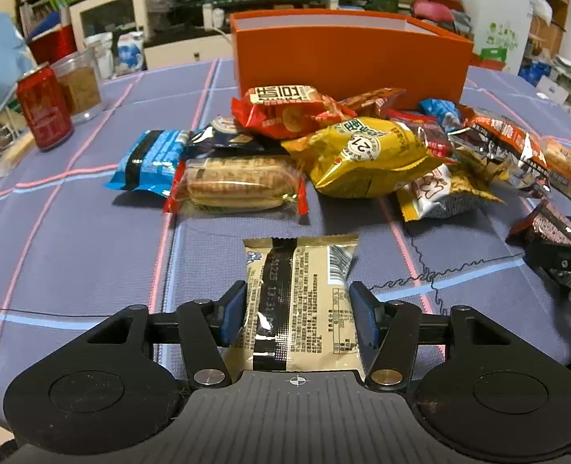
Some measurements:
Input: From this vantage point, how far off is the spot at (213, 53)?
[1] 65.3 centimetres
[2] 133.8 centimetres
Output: 2
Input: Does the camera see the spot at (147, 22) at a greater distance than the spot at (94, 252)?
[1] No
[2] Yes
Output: 2
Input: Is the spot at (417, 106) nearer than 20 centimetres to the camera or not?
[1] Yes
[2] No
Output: 2
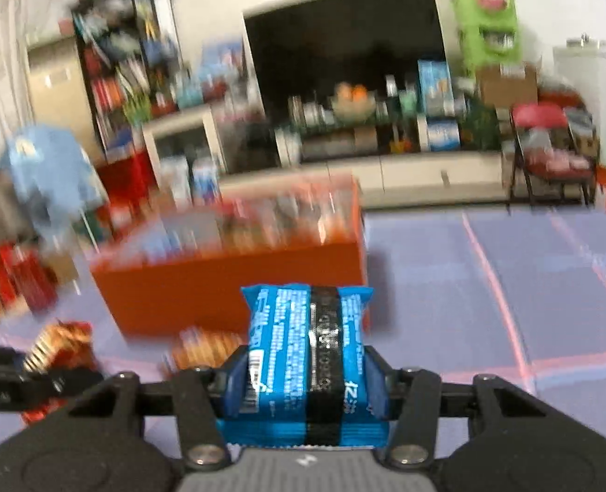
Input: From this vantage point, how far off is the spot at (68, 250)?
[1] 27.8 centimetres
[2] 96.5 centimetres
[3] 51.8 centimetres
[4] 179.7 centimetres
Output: 3
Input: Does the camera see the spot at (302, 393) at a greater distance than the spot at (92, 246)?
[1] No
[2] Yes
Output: 1
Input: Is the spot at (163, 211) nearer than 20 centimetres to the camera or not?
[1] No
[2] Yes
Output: 1
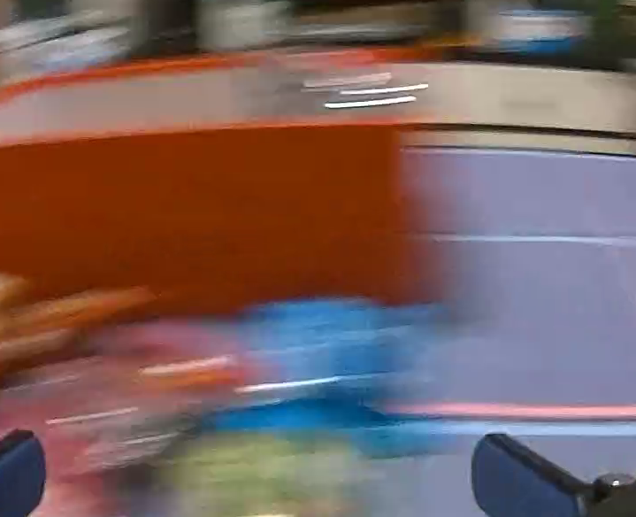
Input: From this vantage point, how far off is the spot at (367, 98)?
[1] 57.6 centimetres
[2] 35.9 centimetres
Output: 2
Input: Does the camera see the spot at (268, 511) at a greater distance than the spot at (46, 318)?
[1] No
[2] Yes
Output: 1
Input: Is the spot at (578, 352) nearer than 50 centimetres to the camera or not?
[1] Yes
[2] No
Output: 1
